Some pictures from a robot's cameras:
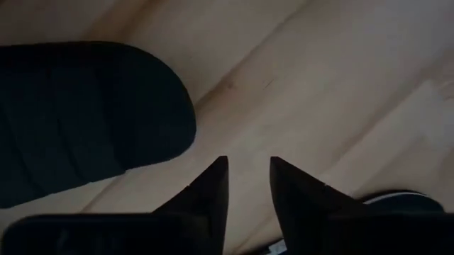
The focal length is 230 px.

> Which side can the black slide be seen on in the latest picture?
left
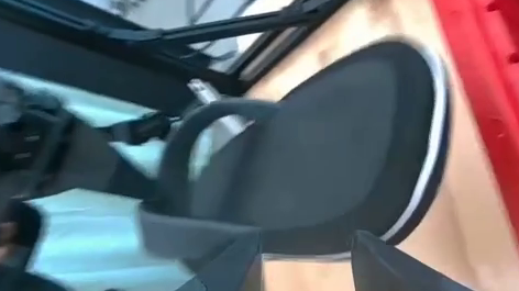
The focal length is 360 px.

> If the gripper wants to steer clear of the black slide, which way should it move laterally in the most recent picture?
left
